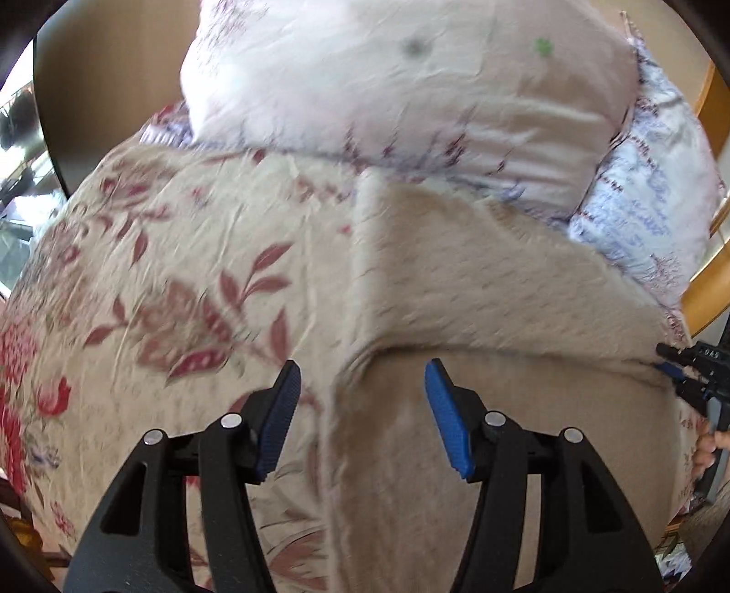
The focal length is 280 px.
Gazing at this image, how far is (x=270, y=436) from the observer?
75 mm

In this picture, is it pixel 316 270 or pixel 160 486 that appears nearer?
pixel 160 486

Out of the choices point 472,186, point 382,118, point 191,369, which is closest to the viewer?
point 191,369

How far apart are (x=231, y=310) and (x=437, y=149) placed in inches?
8.99

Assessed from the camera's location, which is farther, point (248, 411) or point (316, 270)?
point (316, 270)

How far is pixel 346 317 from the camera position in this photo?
0.169 m

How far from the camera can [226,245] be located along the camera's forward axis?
187mm

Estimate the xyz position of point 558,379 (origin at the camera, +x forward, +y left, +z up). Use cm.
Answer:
(17.0, -14.7, -6.3)

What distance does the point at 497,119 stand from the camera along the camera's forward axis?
0.202 m

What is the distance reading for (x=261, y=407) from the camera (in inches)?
3.20

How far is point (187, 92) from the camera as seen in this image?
8.40 inches

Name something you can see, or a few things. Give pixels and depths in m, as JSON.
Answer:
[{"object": "sweater", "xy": [480, 292], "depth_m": 0.186}, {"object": "bedspread", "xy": [160, 283], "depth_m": 0.158}]

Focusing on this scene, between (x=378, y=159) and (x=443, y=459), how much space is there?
0.868 feet

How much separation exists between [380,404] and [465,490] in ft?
0.233

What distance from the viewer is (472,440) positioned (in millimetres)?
69

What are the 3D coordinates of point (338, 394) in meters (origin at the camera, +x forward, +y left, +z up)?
(0.136, 0.013, -0.050)

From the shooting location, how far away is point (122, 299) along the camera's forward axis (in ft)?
0.467

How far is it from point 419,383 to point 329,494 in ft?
0.253
